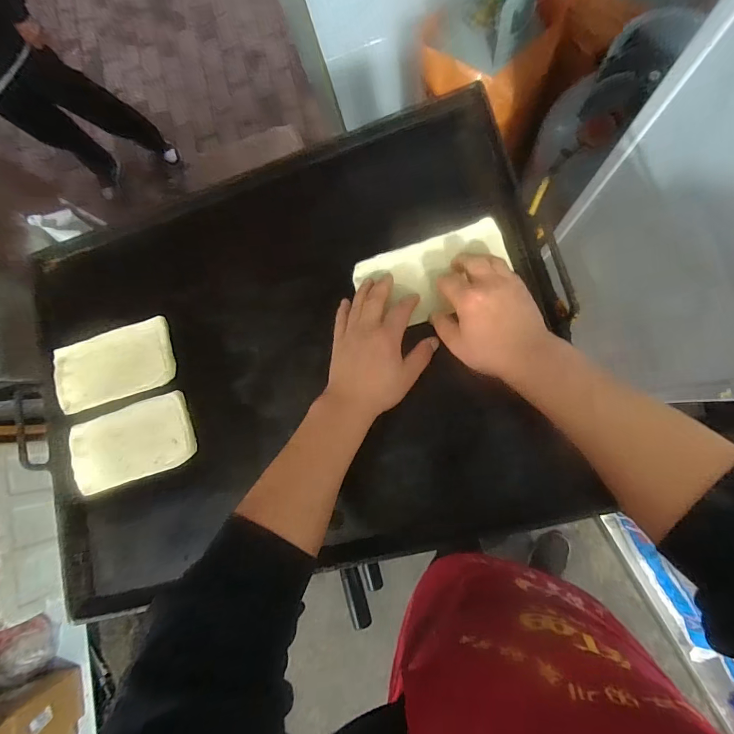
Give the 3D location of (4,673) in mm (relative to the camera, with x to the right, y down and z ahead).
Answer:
(-1053, 892, 1165)

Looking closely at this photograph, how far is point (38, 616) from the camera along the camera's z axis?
1.194 m

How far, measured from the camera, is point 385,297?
42.7 centimetres

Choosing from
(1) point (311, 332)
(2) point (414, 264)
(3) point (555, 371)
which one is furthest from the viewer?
(1) point (311, 332)

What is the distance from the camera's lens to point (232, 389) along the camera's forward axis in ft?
1.686

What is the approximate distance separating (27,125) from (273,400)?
2096 millimetres

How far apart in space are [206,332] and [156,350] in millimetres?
65

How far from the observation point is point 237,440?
50.3 cm

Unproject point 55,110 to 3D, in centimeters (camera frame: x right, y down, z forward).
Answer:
(-135.6, -111.8, 173.0)

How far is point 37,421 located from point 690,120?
2.866 ft

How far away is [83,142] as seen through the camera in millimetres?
1950

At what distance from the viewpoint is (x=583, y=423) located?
0.295 m

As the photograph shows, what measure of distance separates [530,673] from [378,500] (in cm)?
20.9

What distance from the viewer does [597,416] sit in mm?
288

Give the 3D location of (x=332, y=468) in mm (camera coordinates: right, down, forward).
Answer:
(-31, 92, 354)

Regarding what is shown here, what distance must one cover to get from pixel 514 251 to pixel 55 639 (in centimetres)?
171.5

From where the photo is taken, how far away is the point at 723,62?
36.6 cm

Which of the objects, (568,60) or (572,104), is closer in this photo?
(572,104)

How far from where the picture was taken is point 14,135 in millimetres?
2034

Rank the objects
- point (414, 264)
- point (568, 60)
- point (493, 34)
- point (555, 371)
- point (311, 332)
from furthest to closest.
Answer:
point (568, 60), point (493, 34), point (311, 332), point (414, 264), point (555, 371)

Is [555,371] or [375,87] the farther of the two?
[375,87]

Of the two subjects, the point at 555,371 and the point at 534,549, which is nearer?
the point at 555,371

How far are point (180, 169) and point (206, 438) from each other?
7.386 feet
